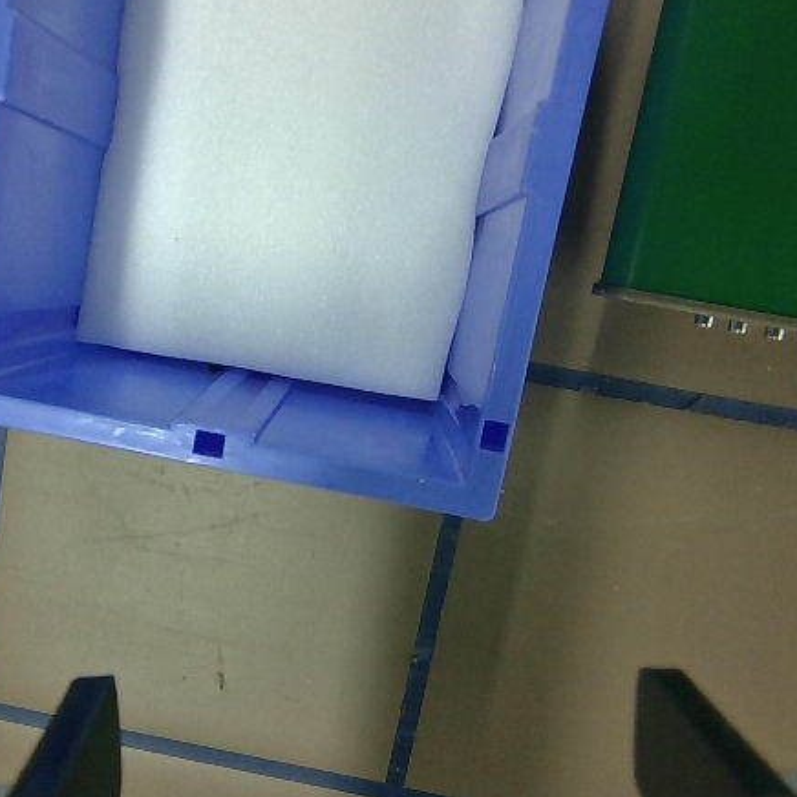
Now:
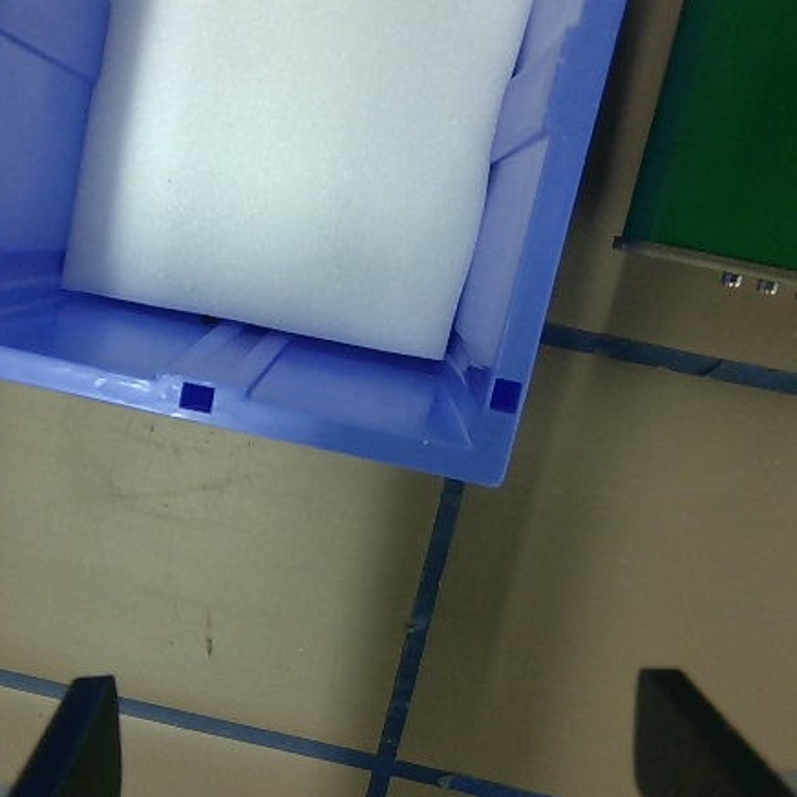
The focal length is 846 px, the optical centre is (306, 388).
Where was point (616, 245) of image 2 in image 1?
[595, 291]
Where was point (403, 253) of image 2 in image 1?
[397, 301]
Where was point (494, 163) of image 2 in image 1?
[479, 217]
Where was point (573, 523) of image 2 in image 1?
[566, 553]
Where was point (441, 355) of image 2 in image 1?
[435, 396]
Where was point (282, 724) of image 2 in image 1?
[292, 755]
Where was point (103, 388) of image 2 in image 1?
[121, 437]
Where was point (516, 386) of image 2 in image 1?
[503, 427]
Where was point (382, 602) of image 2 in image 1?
[387, 633]
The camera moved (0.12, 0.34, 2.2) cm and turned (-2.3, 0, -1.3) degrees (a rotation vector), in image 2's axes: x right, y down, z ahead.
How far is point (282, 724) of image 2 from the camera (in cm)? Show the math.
Match in image 1: (292, 755)
Lens distortion: small
Corrected for the turn = (292, 755) rotated by (2.3, 0, 1.3) degrees = (284, 715)
Shift in y = 715 - 724 = -9 px, too small to triangulate
Estimated depth: about 44.2 cm
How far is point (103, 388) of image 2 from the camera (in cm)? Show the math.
Match in image 1: (121, 437)
Lens distortion: small
Corrected for the turn = (121, 437) rotated by (2.3, 0, 1.3) degrees = (121, 399)
Shift in x = 121 - 103 = 18 px
Pixels from centre = 121 - 306 = -185 px
Depth = (focal length * move right - pixels from centre * move ahead) / shift = (846 * 0.12 - (-185) * 2.2) / 18 = (101.52 - (-407)) / 18 = 508.52 / 18 = 28.3 cm
